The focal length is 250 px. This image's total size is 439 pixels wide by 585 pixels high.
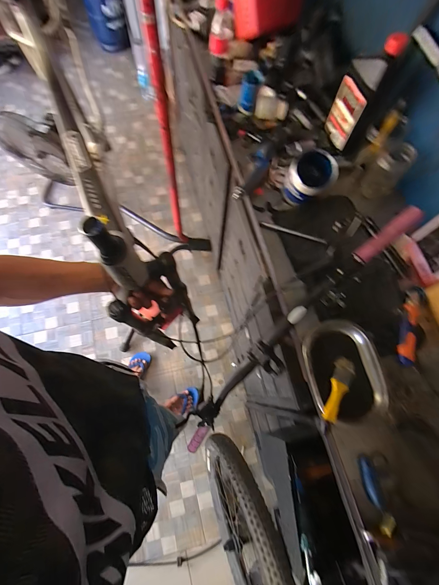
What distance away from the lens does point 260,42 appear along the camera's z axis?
92.6 centimetres

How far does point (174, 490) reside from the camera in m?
1.117

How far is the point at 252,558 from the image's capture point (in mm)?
886

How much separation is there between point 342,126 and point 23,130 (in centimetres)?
144.6

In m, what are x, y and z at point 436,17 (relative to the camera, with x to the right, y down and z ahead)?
(0.432, -0.543, 0.596)

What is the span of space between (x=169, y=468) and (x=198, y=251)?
1.186 meters

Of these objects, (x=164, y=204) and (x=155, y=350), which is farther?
(x=164, y=204)

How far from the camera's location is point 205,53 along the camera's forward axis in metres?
0.914

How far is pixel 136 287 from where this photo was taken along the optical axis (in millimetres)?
460

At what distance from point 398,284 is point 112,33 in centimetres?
269.9

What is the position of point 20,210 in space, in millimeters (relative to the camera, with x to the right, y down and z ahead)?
(-1286, -516, 1620)

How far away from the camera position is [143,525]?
1.284 ft

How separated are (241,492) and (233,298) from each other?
0.850 metres

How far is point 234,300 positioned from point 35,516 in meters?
1.190

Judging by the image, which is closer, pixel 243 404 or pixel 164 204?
pixel 243 404

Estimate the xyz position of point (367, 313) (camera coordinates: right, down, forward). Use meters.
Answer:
(0.343, 0.055, 0.613)

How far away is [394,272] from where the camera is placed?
2.128 ft

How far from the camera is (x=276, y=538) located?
584 mm

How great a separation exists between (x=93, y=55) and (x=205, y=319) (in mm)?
2125

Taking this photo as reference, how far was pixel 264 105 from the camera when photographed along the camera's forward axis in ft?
2.681

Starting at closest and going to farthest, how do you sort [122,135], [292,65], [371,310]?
[371,310], [292,65], [122,135]

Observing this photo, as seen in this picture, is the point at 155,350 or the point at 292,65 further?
the point at 155,350

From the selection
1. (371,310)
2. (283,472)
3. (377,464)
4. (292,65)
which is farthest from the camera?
(283,472)
